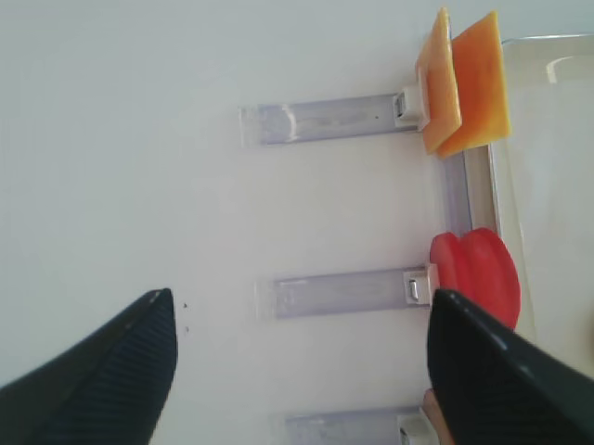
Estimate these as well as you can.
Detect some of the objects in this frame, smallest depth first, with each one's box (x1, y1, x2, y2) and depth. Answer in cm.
1. orange plastic square: [438, 12, 511, 157], 32.0 cm
2. orange plastic square: [416, 7, 462, 153], 32.8 cm
3. clear plastic strip: [285, 407, 419, 445], 37.6 cm
4. clear plastic strip: [259, 266, 428, 319], 38.4 cm
5. white tray: [491, 35, 594, 376], 38.4 cm
6. clear plastic strip: [240, 94, 417, 146], 39.9 cm

